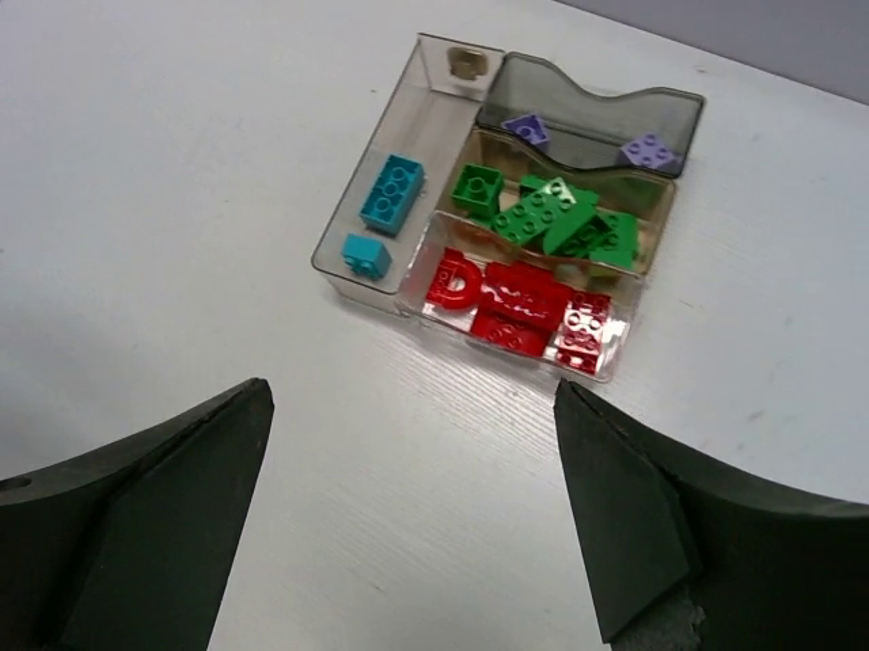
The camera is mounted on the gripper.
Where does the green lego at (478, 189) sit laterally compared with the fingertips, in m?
0.039 metres to the right.
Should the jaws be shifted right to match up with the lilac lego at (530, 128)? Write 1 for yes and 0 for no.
1
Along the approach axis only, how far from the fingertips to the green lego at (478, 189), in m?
0.277 metres along the approach axis.
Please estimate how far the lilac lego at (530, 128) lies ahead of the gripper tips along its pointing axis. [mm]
Still 341 millimetres.
